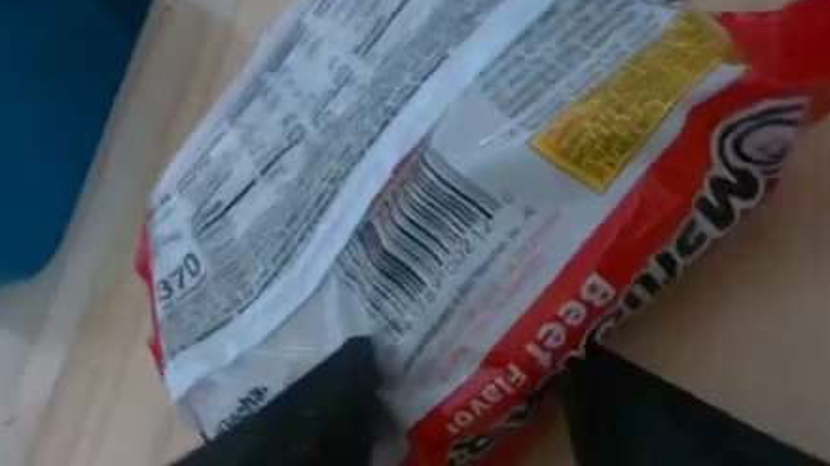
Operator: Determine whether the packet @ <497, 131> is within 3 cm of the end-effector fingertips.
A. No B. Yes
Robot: A.
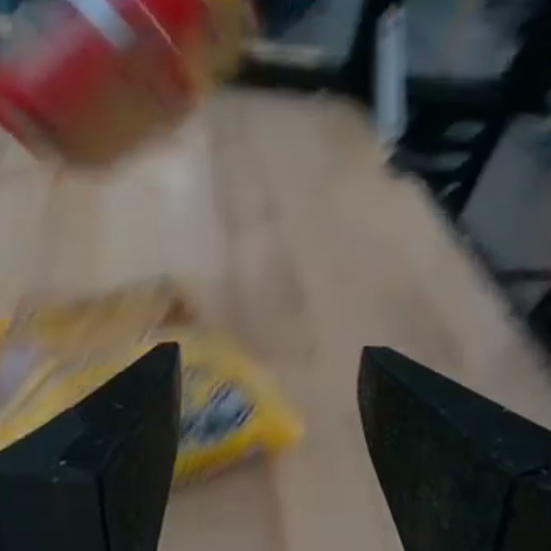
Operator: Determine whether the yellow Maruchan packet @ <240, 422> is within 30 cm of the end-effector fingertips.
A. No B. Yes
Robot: B.
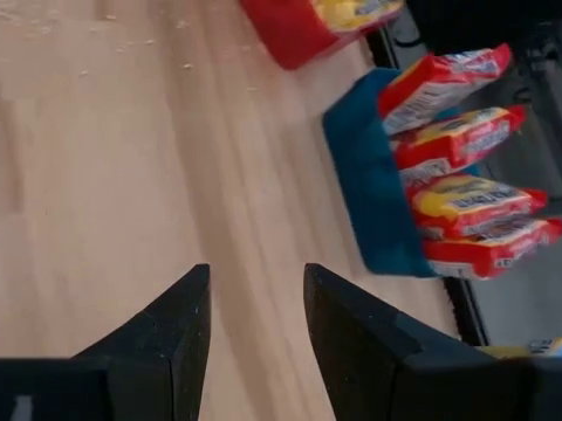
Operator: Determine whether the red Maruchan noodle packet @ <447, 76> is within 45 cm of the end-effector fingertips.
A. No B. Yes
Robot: B.
